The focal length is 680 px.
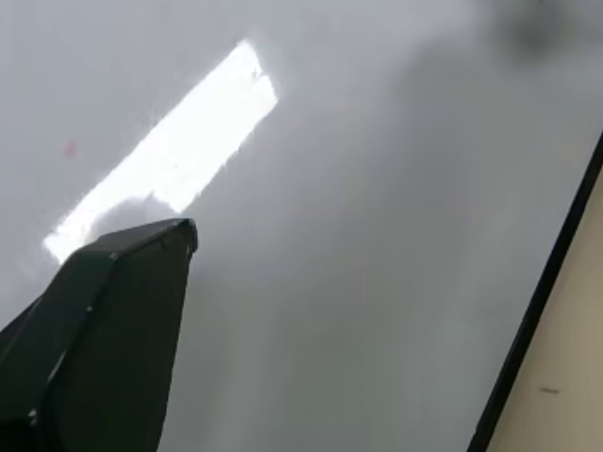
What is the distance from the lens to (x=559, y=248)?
169 mm

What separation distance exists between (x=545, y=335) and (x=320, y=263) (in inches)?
2.26

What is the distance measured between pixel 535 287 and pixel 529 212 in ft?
0.067

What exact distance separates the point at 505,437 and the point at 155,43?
0.374ft

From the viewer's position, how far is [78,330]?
6.8cm

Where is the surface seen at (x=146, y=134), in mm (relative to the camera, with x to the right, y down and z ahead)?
(-31, -19, 140)

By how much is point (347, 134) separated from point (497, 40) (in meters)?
0.062

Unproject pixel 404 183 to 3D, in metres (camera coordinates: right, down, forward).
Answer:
(0.025, -0.010, 0.162)

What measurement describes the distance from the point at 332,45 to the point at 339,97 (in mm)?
15

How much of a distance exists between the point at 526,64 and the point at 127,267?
5.78 inches

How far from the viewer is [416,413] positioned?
0.142 metres

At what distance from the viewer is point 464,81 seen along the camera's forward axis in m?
0.180

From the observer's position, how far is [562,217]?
0.173 metres

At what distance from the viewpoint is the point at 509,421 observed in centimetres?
14.7

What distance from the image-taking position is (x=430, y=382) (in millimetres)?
145

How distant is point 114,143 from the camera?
0.136 m

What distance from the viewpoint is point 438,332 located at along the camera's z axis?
0.150m

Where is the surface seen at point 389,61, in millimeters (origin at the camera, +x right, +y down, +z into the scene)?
(23, -43, 173)
